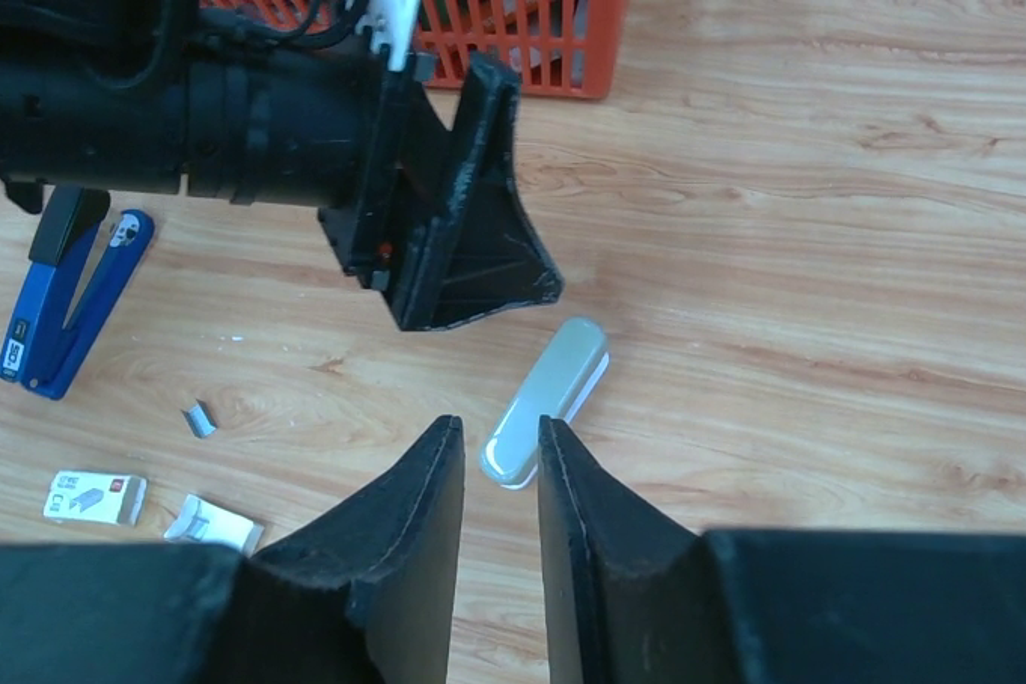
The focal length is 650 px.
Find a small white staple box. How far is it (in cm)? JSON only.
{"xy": [91, 496], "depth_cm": 40.5}
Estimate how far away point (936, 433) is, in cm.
36.6
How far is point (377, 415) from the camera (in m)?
0.417
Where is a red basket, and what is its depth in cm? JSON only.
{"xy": [570, 44], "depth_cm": 41.5}
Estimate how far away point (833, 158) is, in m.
0.433
